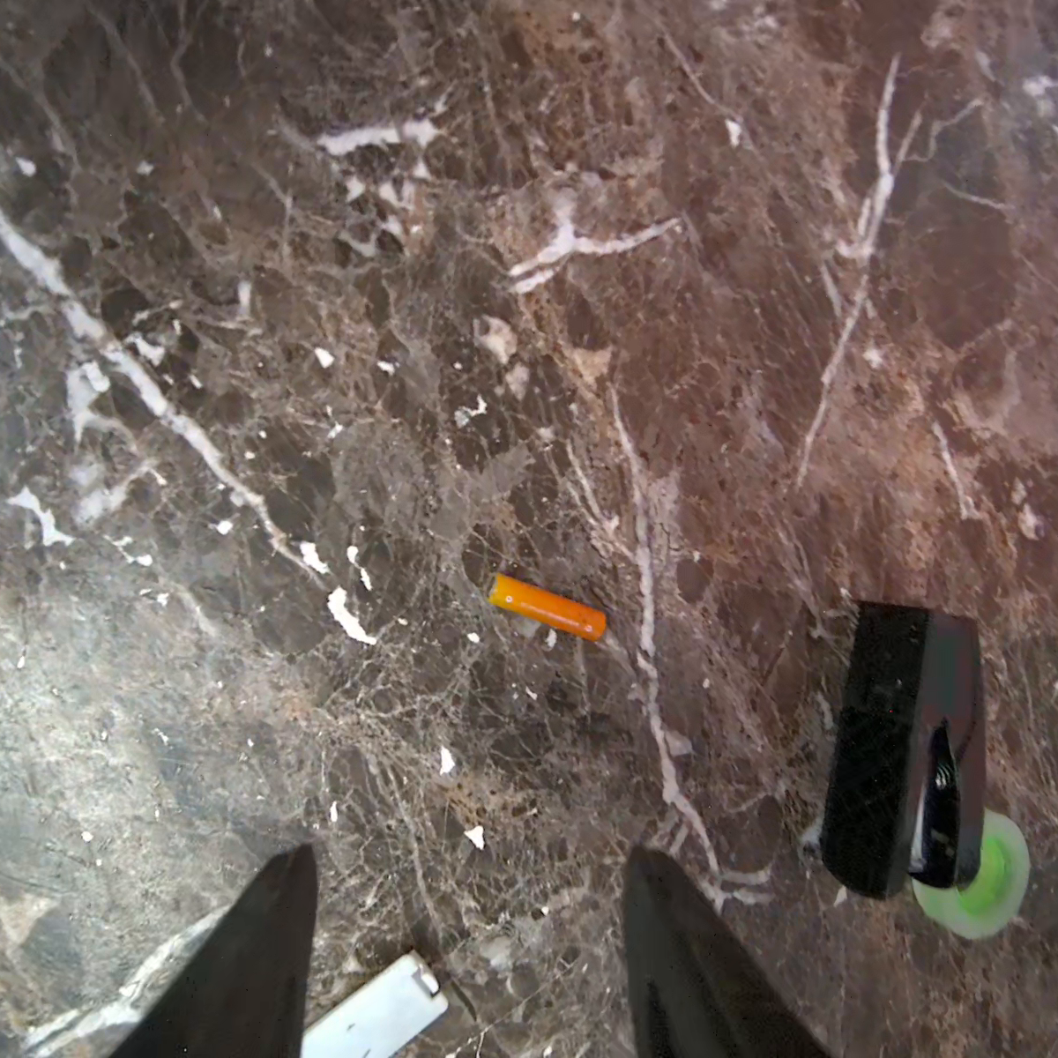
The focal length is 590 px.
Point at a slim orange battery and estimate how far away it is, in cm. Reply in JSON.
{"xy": [515, 597], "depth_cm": 20.1}
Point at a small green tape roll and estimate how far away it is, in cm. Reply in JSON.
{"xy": [974, 912], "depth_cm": 25.5}
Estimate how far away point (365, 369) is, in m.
0.20
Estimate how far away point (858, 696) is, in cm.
24.2
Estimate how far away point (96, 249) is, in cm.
17.6
